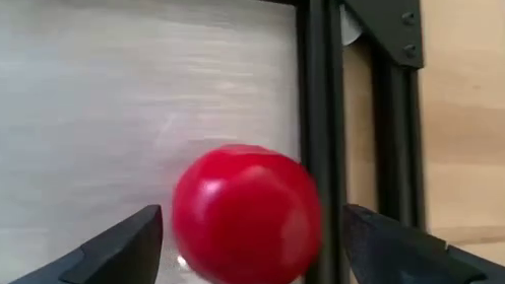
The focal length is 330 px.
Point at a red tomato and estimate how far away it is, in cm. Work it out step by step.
Pixel: (247, 219)
Edges: (172, 219), (320, 219)
Size in pixels = 320 - 172 = 148 px
Physical size ≈ 6.4 cm
Depth = focal length × physical size / size in pixels = 330 × 6.4 / 148 = 14.3 cm
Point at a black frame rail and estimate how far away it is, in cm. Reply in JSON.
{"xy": [319, 131], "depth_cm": 19.3}
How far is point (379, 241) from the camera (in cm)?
8.3
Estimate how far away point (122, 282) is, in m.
0.07
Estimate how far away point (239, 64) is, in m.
0.20
